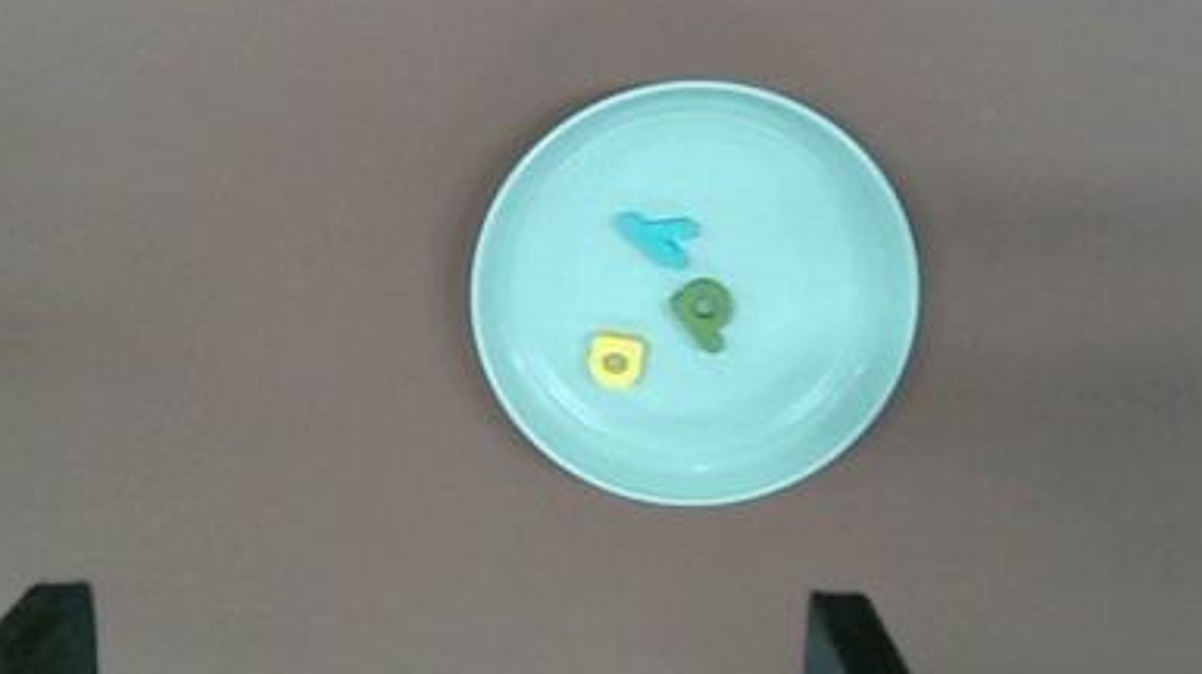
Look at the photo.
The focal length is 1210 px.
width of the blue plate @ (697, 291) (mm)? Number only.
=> 198
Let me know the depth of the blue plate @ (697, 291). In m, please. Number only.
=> 0.557
